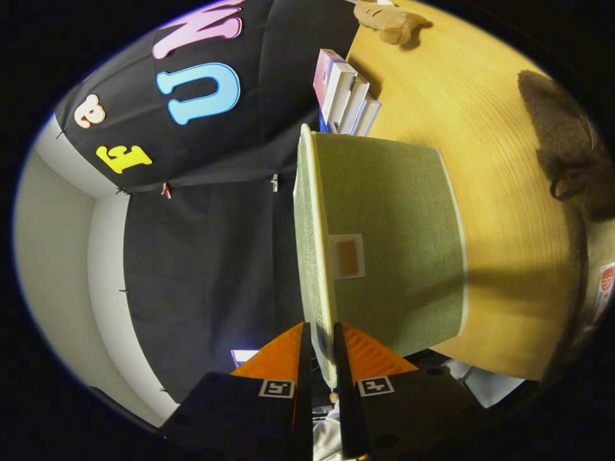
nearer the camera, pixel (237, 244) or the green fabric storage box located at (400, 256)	the green fabric storage box located at (400, 256)
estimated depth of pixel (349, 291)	0.163 m
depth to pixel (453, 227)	0.187 m
